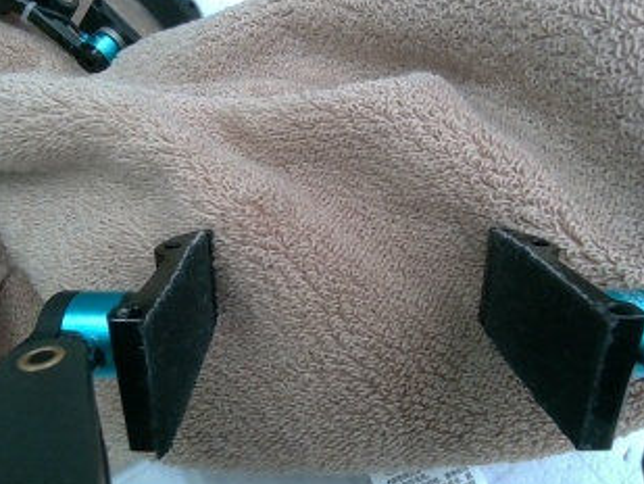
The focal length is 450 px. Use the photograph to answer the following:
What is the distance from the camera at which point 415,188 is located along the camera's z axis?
12.0 cm

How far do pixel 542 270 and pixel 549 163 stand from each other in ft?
0.153

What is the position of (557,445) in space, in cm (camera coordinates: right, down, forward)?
(5.3, 4.6, 10.4)

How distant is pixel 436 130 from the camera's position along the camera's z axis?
0.373ft

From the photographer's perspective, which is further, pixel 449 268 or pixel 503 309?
pixel 449 268

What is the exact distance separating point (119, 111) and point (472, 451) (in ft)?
0.400

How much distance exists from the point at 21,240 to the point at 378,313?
0.340 feet

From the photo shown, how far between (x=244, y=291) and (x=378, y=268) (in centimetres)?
3.4

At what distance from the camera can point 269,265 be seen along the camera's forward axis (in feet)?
0.356

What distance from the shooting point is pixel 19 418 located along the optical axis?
5.3cm

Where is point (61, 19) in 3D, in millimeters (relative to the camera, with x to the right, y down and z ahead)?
(-112, -95, 188)

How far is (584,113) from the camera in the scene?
4.75 inches

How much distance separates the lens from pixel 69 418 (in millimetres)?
53

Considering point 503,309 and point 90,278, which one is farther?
point 90,278

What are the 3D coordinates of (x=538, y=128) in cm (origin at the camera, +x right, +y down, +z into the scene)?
(5.9, -3.1, 12.6)

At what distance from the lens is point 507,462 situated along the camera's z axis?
110 millimetres

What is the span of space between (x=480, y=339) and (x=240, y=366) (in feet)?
0.193

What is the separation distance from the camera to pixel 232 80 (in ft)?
0.531

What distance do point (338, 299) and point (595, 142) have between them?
0.253 feet

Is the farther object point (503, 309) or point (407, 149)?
point (407, 149)

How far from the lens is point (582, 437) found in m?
0.075
